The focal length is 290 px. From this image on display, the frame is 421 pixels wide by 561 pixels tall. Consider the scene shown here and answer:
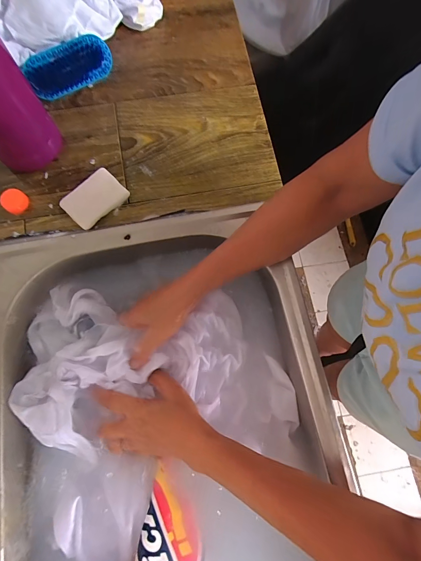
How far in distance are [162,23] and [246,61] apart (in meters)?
0.155

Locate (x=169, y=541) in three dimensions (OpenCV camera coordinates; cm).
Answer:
(-4.7, 29.8, 33.4)

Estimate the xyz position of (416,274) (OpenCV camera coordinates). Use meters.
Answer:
(0.141, -0.004, 0.201)

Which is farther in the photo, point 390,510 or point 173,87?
point 173,87

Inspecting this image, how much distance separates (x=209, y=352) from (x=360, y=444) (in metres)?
1.031

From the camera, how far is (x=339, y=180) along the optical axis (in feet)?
0.974

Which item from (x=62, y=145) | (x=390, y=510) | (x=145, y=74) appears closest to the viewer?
(x=390, y=510)

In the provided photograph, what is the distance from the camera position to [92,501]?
34.6 centimetres

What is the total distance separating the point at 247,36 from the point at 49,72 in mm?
719

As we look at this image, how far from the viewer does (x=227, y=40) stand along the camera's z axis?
48.1 centimetres

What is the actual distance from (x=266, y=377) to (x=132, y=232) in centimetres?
26.4

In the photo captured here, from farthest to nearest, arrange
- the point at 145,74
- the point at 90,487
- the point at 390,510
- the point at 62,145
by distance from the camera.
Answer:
the point at 145,74 > the point at 62,145 > the point at 90,487 > the point at 390,510

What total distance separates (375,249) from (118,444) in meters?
0.364

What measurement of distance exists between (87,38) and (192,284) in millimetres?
394

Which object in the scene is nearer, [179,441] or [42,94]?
[179,441]

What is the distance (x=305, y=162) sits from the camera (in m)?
0.770

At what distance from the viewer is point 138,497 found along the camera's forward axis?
34.9cm

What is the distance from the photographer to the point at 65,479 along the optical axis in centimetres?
34.9

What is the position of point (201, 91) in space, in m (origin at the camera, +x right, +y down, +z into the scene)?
(-0.013, -0.295, 0.458)

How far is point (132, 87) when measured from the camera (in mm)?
455

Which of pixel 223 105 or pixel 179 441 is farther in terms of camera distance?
pixel 223 105

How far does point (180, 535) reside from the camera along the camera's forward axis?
34.1cm

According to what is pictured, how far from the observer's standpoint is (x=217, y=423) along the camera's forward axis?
36.5 centimetres
